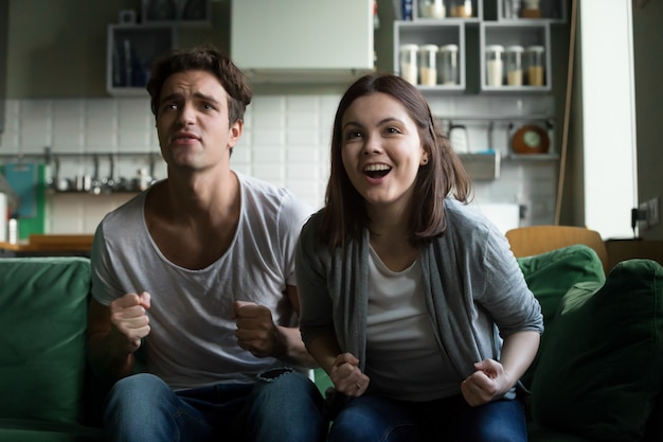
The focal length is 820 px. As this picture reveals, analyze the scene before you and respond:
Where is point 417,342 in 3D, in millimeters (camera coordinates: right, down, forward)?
(164, 232, 1553)

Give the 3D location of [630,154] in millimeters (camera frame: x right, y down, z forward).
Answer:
(1691, -377, 4613)

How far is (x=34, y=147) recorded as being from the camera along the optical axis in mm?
5270

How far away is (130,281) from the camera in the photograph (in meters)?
1.87

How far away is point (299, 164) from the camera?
516 centimetres

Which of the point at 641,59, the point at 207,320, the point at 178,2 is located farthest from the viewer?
the point at 178,2

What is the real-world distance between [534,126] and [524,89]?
31 centimetres

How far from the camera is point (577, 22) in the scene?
477 cm

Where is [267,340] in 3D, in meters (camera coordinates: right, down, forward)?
(-0.13, 0.25, 1.69)

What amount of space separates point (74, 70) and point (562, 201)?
323 centimetres

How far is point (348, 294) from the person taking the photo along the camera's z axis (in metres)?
1.57

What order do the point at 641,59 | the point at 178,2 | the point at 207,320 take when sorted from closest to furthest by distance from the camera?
the point at 207,320 < the point at 641,59 < the point at 178,2

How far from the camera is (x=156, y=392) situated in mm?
1561

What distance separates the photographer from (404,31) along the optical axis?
16.8 feet

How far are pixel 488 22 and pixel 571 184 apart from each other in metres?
1.12

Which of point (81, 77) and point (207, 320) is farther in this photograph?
point (81, 77)

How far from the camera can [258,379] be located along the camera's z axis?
1.64 metres

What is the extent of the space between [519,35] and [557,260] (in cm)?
336

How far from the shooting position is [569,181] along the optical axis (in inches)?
199

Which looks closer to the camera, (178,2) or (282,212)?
(282,212)

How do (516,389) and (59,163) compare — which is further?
(59,163)

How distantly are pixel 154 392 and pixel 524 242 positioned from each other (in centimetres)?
186

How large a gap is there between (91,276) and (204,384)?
0.45 metres
